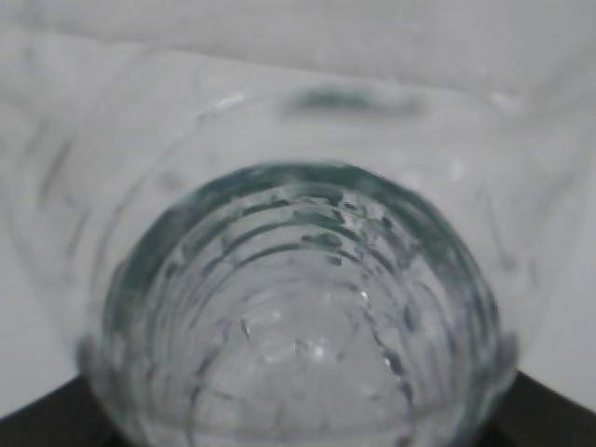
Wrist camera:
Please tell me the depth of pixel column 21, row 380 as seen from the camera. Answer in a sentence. Judging by eye, pixel column 21, row 380 is 211 mm from the camera.
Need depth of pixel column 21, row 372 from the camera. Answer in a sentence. Seen from the camera, pixel column 21, row 372 lies at a depth of 214 mm.
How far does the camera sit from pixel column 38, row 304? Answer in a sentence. Pixel column 38, row 304 has a depth from the camera of 244 mm.
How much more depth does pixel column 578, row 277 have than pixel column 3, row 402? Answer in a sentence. Seen from the camera, pixel column 578, row 277 lies further off than pixel column 3, row 402 by about 55 mm.
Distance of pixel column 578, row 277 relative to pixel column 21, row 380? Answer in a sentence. Taking depth into account, pixel column 21, row 380 and pixel column 578, row 277 are 289 mm apart.
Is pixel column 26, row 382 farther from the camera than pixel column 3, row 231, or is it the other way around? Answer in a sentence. Of the pair pixel column 26, row 382 and pixel column 3, row 231, the one farther out is pixel column 3, row 231.
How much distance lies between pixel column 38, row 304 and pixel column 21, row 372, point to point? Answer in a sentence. The actual distance between pixel column 38, row 304 and pixel column 21, row 372 is close to 41 mm.
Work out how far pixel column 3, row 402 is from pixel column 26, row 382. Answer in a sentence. Taking depth into account, pixel column 3, row 402 and pixel column 26, row 382 are 12 mm apart.
